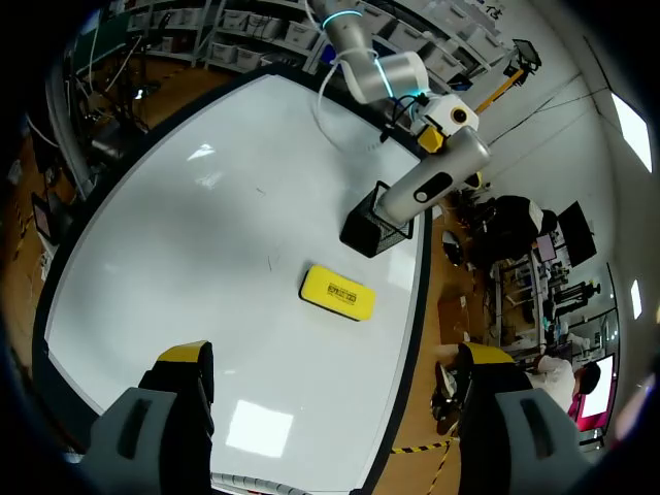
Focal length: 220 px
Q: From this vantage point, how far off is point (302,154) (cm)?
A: 40.5 centimetres
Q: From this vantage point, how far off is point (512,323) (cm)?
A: 200.9 centimetres
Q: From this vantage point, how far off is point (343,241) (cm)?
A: 36.6 centimetres
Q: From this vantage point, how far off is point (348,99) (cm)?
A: 59.6 centimetres
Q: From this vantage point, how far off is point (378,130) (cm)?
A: 58.7 centimetres
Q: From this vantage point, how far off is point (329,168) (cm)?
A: 42.3 centimetres
